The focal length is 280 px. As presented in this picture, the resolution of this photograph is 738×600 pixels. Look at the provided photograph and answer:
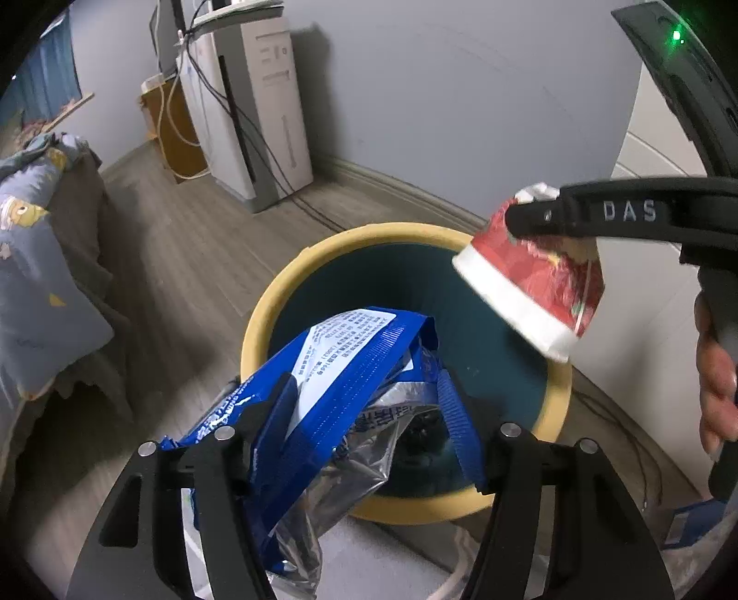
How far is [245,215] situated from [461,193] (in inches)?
24.37

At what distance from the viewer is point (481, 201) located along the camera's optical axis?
56.0cm

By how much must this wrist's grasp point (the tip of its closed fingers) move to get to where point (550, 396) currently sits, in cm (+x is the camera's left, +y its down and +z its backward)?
(-13.4, 3.3, -4.1)

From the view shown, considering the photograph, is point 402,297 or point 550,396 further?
point 402,297

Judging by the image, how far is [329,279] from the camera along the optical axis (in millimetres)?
275

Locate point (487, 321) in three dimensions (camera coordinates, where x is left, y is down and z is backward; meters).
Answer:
(-0.129, 0.019, -0.291)

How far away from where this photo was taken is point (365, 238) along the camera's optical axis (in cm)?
27.3

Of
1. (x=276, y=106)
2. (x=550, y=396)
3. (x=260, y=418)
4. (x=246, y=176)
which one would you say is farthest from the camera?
(x=246, y=176)

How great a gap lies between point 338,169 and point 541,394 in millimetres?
824

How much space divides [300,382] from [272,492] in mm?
49

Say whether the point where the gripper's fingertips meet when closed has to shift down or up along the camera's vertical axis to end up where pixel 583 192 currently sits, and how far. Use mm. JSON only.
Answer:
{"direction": "up", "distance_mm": 71}

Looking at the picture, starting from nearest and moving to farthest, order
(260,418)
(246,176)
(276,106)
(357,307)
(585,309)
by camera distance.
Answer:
1. (260,418)
2. (585,309)
3. (357,307)
4. (276,106)
5. (246,176)

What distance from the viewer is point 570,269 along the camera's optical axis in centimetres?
11.5

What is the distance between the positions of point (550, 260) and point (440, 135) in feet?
1.706

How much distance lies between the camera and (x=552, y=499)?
30.6 centimetres

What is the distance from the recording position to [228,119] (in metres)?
0.538

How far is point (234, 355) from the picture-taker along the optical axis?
49.7 centimetres

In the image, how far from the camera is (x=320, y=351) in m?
0.129

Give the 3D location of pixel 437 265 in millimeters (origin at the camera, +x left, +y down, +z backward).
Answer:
(-71, -41, -294)

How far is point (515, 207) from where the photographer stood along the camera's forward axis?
0.135 meters

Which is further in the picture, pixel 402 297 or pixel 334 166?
pixel 334 166

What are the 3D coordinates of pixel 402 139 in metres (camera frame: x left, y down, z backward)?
(-0.079, -0.393, -0.593)

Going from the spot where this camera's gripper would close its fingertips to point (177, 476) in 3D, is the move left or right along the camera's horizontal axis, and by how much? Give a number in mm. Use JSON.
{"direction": "left", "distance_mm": 55}

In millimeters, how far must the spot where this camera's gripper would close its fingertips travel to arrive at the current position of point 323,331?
34

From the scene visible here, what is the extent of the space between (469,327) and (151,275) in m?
0.837

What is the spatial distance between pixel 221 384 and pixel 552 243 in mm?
531

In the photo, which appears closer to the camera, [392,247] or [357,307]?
[392,247]
